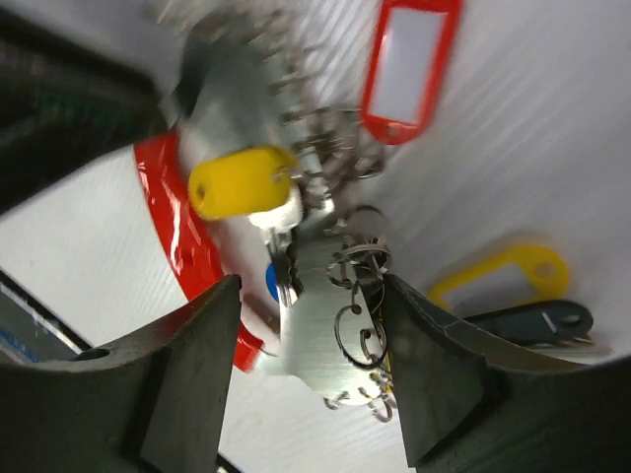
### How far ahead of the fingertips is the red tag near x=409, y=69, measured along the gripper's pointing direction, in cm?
roughly 3 centimeters

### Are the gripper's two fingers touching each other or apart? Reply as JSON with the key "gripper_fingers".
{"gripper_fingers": "apart"}

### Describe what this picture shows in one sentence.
A dark gripper is reaching over a pale surface scattered with colourful tags, small metal rings and a black-handled key.

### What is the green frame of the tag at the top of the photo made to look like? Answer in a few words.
It's red, not green.

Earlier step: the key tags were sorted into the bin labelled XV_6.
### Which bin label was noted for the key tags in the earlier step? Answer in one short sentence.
The bin label was XV_6.

